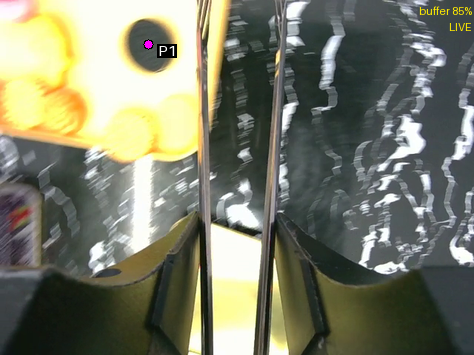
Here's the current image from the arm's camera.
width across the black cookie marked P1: 4.6cm
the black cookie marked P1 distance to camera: 26.9cm
